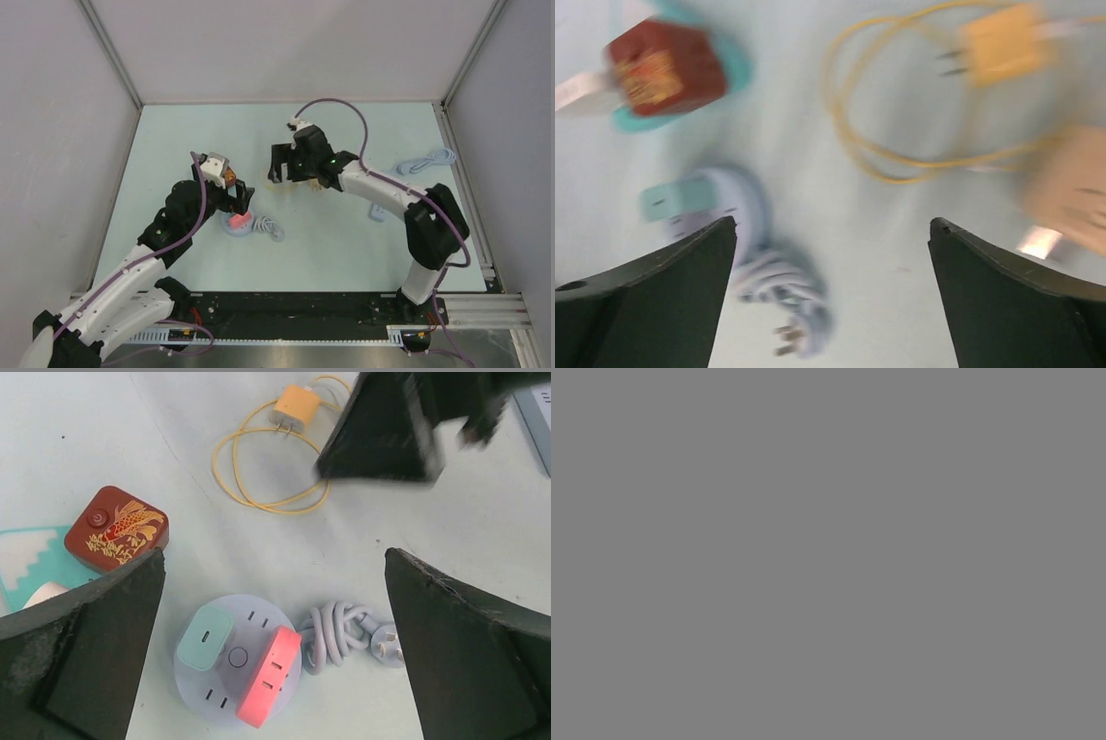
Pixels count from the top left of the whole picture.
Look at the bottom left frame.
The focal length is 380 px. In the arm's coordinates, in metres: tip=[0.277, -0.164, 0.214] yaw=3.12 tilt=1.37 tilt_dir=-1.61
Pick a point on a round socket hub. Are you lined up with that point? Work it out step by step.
Round socket hub: at (237, 659)
Where the gripper would land, going straight down: (260, 637)
Offset right in the image ≈ -0.018 m
Offset up in the image ≈ -0.016 m
Image right, in the arm's axes = (cos(yaw), sin(yaw)) = (cos(3.12), sin(3.12)) = (-1.000, 0.022)
Image up, in the arm's axes = (-sin(yaw), cos(yaw)) = (-0.022, -1.000)
Move = offset right * image right + offset up * image up = -0.018 * (-1.000, 0.022) + (-0.016) * (-0.022, -1.000) = (0.018, 0.016) m
Goal = tip + move = (0.277, -0.164) + (0.018, 0.016) = (0.295, -0.148) m
Distance to move = sqrt(0.018^2 + 0.016^2) = 0.024 m
Lined up (within 0.02 m)? 0.024 >= 0.02, so no
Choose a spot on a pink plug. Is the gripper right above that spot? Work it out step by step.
Pink plug: at (270, 680)
Where the gripper would land, going straight down: (260, 637)
Offset right in the image ≈ 0.005 m
Offset up in the image ≈ -0.036 m
Image right, in the arm's axes = (cos(yaw), sin(yaw)) = (cos(3.12), sin(3.12)) = (-1.000, 0.022)
Image up, in the arm's axes = (-sin(yaw), cos(yaw)) = (-0.022, -1.000)
Move = offset right * image right + offset up * image up = 0.005 * (-1.000, 0.022) + (-0.036) * (-0.022, -1.000) = (-0.004, 0.036) m
Goal = tip + move = (0.277, -0.164) + (-0.004, 0.036) = (0.273, -0.128) m
Distance to move = sqrt((-0.004)^2 + 0.036^2) = 0.036 m
Lined up (within 0.02 m)? 0.036 >= 0.02, so no
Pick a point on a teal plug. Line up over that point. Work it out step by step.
Teal plug: at (204, 636)
Where the gripper would land, going straight down: (260, 637)
Offset right in the image ≈ -0.040 m
Offset up in the image ≈ -0.007 m
Image right, in the arm's axes = (cos(yaw), sin(yaw)) = (cos(3.12), sin(3.12)) = (-1.000, 0.022)
Image up, in the arm's axes = (-sin(yaw), cos(yaw)) = (-0.022, -1.000)
Move = offset right * image right + offset up * image up = -0.040 * (-1.000, 0.022) + (-0.007) * (-0.022, -1.000) = (0.040, 0.006) m
Goal = tip + move = (0.277, -0.164) + (0.040, 0.006) = (0.317, -0.158) m
Distance to move = sqrt(0.040^2 + 0.006^2) = 0.040 m
Lined up before moving (within 0.02 m)? 0.040 >= 0.02, so no
